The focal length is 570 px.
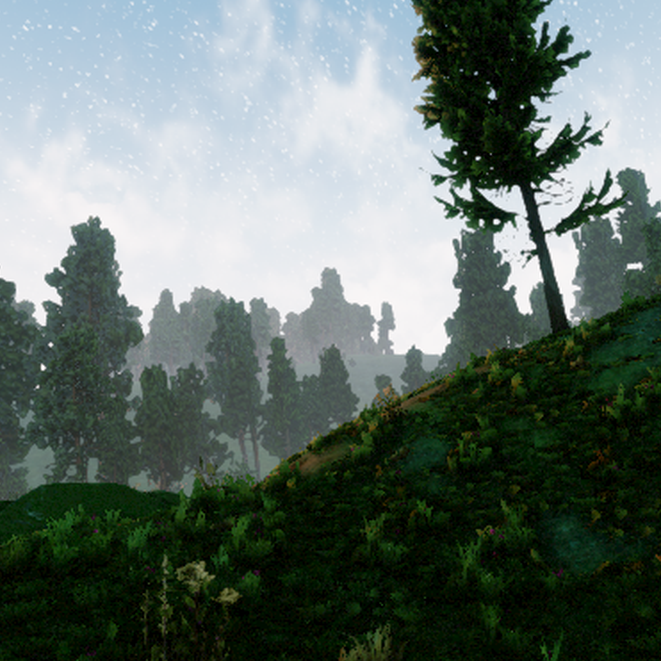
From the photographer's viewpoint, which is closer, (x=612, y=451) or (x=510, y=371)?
(x=612, y=451)

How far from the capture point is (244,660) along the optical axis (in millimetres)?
3864

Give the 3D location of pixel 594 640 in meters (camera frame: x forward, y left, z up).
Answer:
(3.64, -1.82, -2.13)

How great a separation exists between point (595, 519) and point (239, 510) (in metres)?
5.25

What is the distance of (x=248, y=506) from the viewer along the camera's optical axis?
897 centimetres

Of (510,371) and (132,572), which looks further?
(510,371)

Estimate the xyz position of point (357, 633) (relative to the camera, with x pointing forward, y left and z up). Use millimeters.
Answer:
(4272, -234, -2268)

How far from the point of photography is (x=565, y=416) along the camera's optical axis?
898 cm

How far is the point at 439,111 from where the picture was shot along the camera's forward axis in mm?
16572

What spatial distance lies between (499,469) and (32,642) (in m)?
5.87

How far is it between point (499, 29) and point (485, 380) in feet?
33.5

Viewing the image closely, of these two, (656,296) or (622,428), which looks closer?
(622,428)

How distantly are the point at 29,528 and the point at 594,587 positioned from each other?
10.4 meters

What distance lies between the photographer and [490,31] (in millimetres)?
15493

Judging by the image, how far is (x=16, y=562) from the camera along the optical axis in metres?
6.13

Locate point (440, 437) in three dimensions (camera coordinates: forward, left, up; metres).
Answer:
(9.83, -2.01, -1.89)

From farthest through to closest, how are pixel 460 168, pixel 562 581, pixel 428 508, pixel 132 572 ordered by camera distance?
pixel 460 168
pixel 428 508
pixel 132 572
pixel 562 581

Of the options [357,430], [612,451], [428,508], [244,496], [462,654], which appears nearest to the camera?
[462,654]

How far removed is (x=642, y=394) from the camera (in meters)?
8.47

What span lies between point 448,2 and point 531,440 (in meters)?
14.4

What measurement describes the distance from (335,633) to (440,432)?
6352 mm

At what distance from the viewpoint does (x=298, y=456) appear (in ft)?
42.1

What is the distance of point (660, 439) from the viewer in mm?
7352
